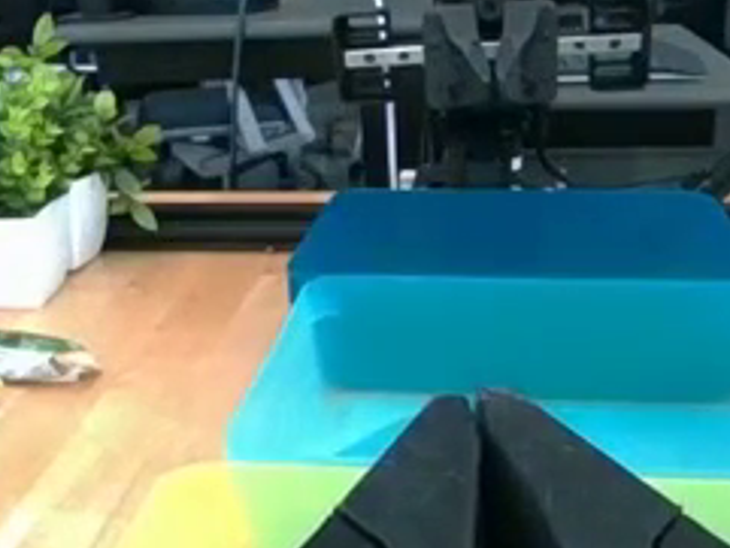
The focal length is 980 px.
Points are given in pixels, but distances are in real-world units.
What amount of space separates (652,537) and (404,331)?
0.459m

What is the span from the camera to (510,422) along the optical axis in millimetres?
94

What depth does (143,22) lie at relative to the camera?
44.91 inches

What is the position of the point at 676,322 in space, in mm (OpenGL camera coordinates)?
(161, -25, -507)

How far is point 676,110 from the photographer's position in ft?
3.464

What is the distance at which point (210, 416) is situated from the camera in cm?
53.0

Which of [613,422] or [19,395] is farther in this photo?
[19,395]

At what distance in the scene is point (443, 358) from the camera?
0.531 meters

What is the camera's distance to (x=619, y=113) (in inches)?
41.80

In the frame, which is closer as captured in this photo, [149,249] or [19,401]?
[19,401]

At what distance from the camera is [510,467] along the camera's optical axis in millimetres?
85

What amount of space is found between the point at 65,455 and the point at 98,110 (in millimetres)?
321

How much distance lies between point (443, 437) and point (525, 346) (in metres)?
0.439

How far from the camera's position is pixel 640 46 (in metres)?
0.581

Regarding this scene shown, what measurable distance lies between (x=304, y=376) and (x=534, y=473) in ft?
1.318

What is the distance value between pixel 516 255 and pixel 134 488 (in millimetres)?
318

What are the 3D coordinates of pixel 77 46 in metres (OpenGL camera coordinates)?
(-0.319, 0.252, -1.082)

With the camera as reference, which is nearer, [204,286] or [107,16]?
[204,286]

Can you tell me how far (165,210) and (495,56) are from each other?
38.7 cm

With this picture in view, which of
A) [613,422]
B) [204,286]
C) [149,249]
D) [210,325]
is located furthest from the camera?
[149,249]

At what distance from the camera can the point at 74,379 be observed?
57.2 centimetres

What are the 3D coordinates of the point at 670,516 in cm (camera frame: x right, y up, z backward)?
(2.3, -1.8, -7.3)

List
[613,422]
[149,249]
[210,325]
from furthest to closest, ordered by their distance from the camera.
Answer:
[149,249], [210,325], [613,422]
